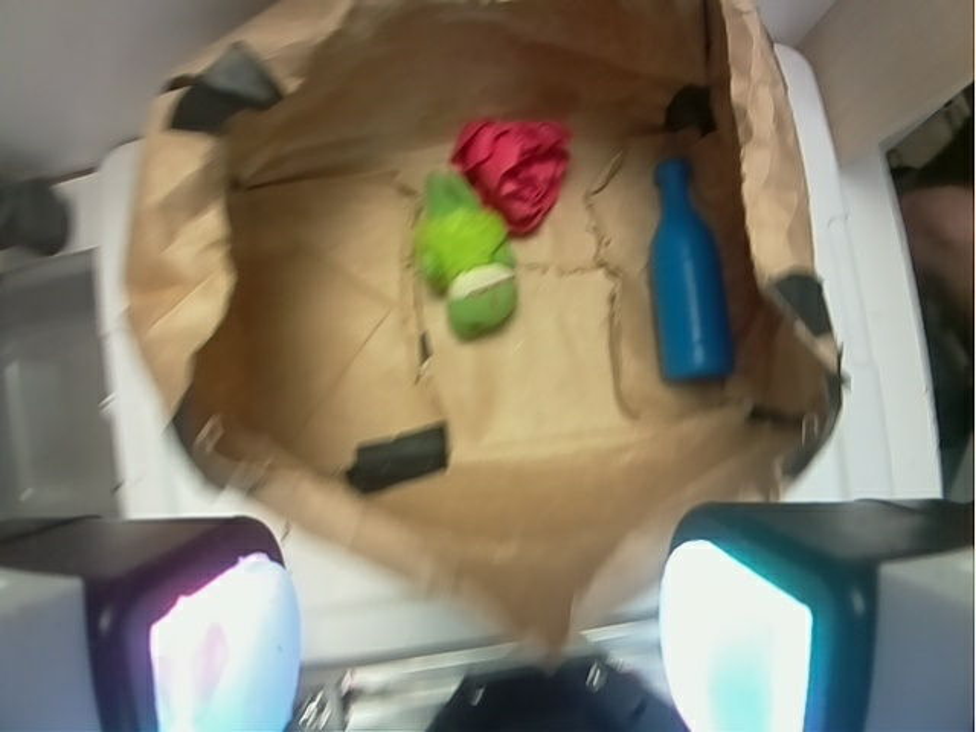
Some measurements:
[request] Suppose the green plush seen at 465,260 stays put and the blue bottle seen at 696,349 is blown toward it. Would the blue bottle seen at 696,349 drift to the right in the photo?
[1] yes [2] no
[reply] 2
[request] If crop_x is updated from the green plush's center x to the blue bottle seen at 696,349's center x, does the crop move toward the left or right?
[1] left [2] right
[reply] 2
